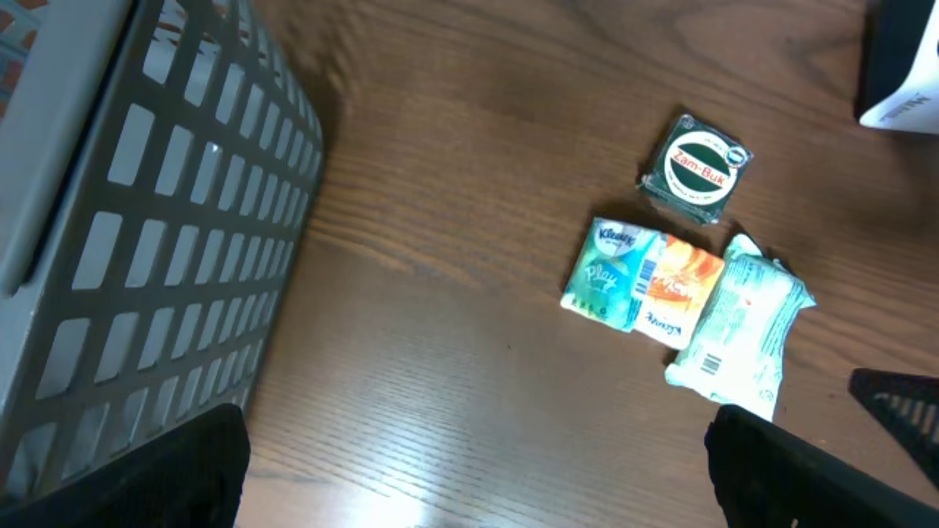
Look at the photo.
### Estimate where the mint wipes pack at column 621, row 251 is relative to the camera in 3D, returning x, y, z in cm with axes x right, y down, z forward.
(10.6, -1.0, 34.2)

